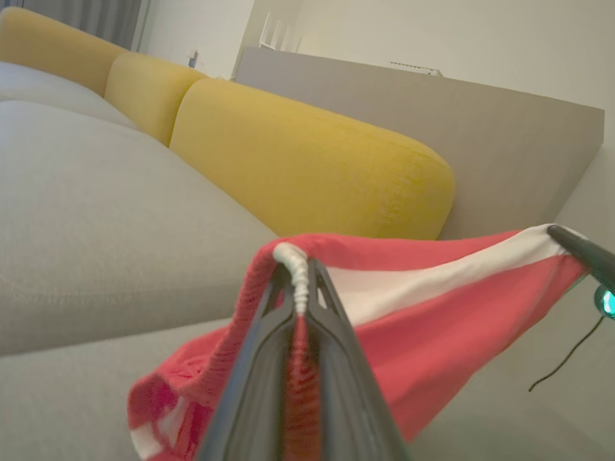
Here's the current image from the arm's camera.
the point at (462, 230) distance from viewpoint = 0.836 m
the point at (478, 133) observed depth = 0.835 m
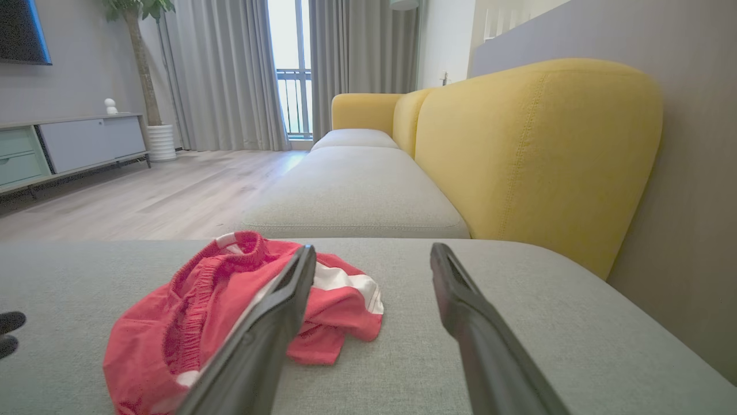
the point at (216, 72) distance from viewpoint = 3.363 m
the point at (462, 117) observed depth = 0.826 m
